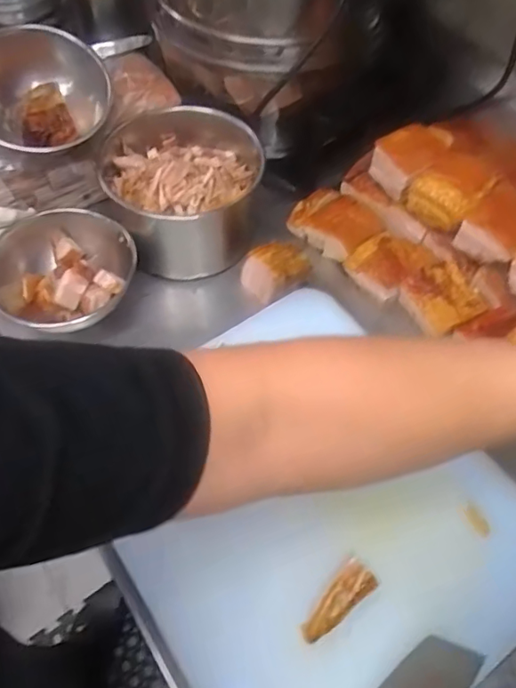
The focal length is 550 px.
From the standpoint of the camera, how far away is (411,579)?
0.523 m

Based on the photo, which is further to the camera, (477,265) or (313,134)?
(313,134)

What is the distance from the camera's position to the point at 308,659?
508 millimetres

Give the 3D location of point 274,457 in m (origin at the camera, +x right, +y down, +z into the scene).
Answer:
(0.008, 0.059, 0.291)

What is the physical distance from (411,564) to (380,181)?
0.446m

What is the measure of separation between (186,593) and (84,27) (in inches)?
37.45

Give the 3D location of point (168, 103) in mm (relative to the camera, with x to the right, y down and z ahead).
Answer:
(-116, -311, 690)

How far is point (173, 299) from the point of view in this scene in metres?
0.686

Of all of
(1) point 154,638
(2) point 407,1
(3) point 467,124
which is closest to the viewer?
(1) point 154,638

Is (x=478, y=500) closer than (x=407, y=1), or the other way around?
(x=478, y=500)

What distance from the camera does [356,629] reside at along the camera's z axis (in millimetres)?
514

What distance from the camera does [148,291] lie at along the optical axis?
0.680 metres

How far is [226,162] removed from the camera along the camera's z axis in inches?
27.68

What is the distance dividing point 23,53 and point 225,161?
286mm

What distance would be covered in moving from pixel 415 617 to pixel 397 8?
65.6cm

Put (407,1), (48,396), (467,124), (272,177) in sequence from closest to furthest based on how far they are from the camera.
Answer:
(48,396) → (407,1) → (467,124) → (272,177)

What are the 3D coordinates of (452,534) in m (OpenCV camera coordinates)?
(0.181, 0.177, 0.530)

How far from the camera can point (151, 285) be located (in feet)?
2.230

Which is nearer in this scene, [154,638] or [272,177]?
[154,638]

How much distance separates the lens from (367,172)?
0.729 metres

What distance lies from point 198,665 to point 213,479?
0.309m

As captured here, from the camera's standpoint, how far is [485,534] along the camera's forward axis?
1.726ft

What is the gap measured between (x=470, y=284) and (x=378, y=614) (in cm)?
37.8
